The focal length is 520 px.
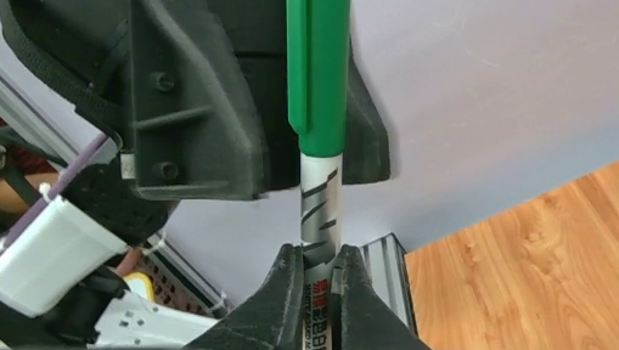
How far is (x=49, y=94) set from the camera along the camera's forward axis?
659 mm

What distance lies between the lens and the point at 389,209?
2.445ft

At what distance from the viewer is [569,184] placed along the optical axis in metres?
0.644

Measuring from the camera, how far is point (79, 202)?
0.332m

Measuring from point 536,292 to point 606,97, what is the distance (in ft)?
0.894

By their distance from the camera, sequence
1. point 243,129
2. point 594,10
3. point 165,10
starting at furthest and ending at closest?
point 594,10 > point 165,10 > point 243,129

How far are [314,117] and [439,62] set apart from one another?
0.544m

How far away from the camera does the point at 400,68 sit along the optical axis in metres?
0.630

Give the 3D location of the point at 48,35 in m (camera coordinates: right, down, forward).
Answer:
(-0.120, -0.064, 0.250)

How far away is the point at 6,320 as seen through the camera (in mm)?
419

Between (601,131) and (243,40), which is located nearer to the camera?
(243,40)

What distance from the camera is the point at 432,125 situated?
2.198ft

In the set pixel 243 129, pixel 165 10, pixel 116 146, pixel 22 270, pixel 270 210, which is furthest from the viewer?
pixel 270 210

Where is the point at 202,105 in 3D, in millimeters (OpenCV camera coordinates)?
(-32, -21, 163)

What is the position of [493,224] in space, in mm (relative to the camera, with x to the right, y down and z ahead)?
(242, 65, 669)

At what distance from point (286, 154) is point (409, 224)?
595 mm

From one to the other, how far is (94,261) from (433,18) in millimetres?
440

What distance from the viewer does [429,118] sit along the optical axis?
66.4cm

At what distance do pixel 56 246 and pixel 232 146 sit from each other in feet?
0.901

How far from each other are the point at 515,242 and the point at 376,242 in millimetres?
212

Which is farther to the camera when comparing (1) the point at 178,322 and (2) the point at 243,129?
(1) the point at 178,322

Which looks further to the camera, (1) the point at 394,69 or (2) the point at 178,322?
(1) the point at 394,69

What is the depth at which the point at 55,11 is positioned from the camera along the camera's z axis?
246 millimetres
